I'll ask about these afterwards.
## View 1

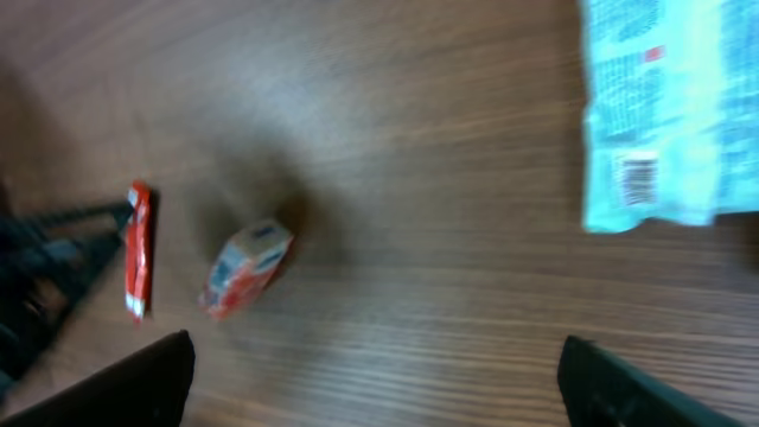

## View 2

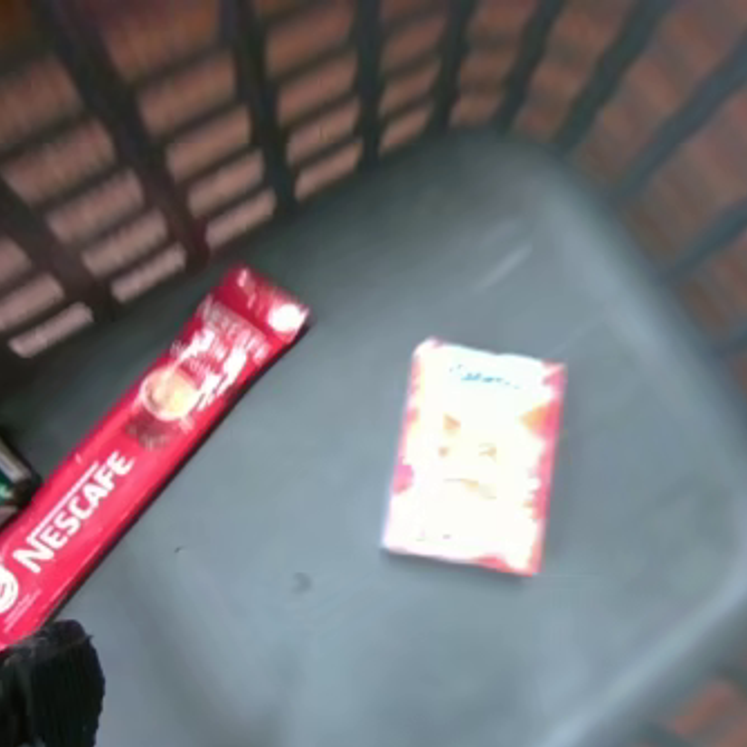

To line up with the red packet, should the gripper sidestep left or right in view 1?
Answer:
Left.
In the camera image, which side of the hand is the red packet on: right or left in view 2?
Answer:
Left.
